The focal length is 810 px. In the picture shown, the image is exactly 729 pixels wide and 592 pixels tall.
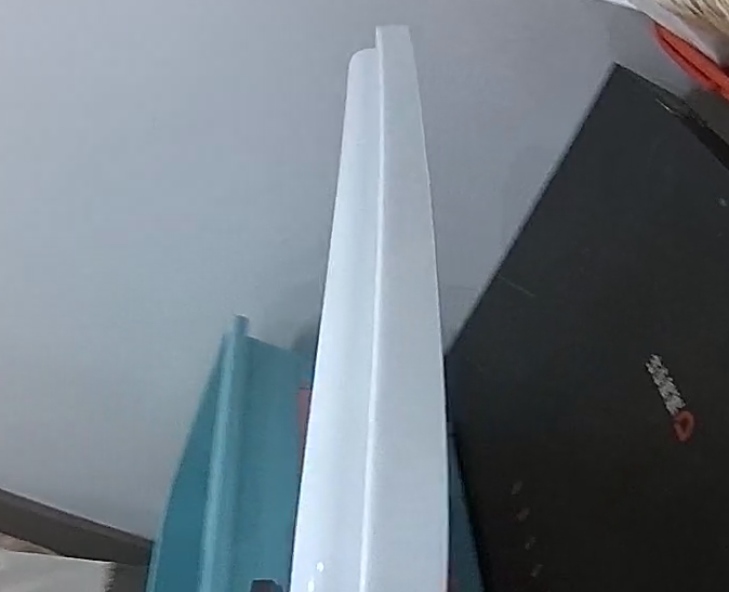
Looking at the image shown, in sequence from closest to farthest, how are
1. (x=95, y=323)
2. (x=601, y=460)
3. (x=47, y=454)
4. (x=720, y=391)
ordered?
(x=720, y=391) → (x=601, y=460) → (x=95, y=323) → (x=47, y=454)

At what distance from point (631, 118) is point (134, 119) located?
0.279m

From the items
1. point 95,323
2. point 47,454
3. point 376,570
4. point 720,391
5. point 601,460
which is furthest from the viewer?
point 47,454

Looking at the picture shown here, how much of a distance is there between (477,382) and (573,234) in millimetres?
112

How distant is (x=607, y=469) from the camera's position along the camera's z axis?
0.336 meters

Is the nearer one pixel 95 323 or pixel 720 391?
pixel 720 391

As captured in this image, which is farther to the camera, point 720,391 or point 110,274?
point 110,274

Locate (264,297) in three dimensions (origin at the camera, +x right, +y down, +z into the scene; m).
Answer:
(-0.065, 0.000, 0.525)

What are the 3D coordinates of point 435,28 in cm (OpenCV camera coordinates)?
(4.0, -15.0, 43.2)

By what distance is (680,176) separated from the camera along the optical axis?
355 millimetres

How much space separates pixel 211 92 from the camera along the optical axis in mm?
448

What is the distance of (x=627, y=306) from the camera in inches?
14.34

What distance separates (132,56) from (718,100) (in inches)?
12.76

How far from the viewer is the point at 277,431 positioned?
0.387 metres

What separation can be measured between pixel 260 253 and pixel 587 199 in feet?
0.673

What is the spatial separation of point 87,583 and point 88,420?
12.5 cm

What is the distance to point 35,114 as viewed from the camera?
17.64 inches

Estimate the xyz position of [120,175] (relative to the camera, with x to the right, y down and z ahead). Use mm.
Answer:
(-147, -76, 475)

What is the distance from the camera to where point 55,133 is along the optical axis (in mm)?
456

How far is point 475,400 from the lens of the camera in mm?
483

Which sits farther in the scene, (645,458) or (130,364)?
(130,364)

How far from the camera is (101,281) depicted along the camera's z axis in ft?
1.690

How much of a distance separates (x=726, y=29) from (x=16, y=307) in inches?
18.54
